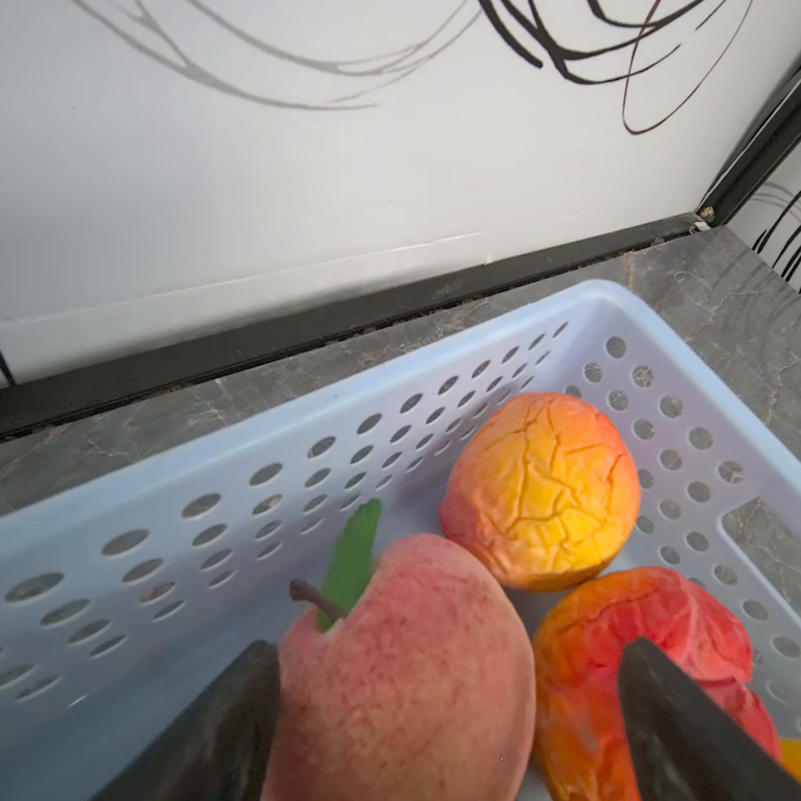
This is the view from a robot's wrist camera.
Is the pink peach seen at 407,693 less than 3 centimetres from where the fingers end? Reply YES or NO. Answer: YES.
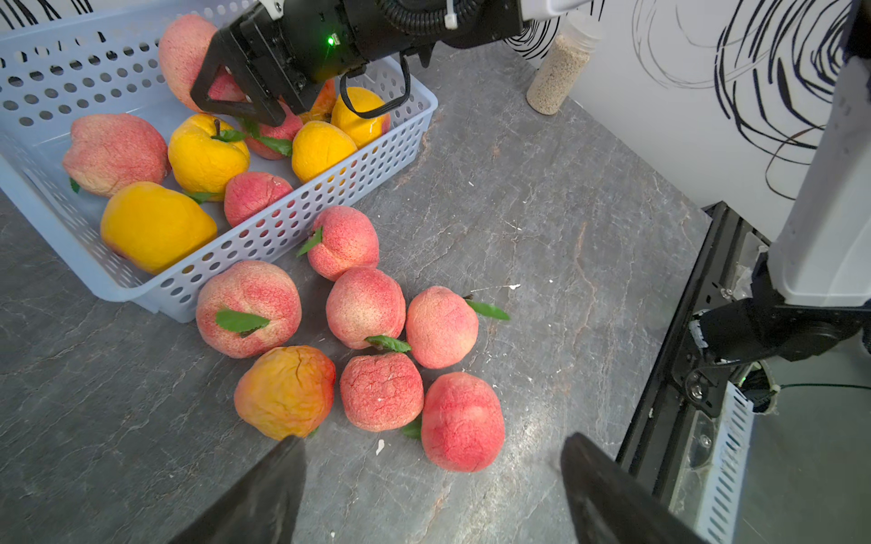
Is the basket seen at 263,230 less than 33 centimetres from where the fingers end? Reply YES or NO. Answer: YES.
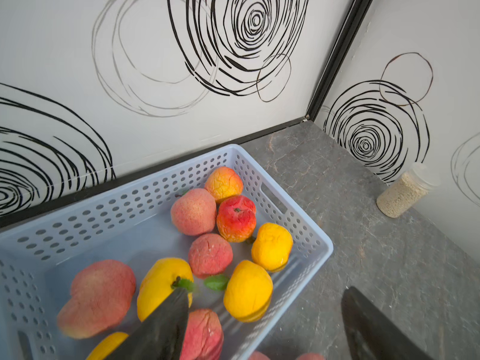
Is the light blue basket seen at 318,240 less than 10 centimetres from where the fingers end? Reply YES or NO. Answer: NO.
